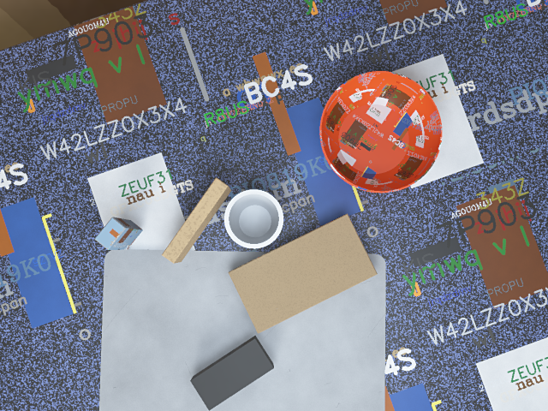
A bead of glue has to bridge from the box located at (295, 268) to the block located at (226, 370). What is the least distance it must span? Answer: Around 0.6 cm.
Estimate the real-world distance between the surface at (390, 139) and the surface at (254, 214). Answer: Around 16.3 cm.
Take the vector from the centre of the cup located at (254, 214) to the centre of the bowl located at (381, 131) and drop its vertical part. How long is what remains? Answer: Around 15.3 cm.
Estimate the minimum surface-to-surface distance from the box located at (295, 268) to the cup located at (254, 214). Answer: Around 0.9 cm.
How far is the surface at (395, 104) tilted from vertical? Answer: Around 43 deg.
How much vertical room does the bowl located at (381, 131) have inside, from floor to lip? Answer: Around 4.5 cm.
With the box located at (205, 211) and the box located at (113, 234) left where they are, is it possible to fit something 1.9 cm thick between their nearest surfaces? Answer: Yes.
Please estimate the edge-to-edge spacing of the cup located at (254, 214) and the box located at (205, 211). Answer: Around 1.1 cm.
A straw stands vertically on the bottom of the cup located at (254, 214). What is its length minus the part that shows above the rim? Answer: Around 6.1 cm.
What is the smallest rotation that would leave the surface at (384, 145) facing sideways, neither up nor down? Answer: Around 90 deg.
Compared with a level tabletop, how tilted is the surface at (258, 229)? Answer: Around 0 deg.
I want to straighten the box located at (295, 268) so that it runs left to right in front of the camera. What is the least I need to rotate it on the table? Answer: Around 26 deg.
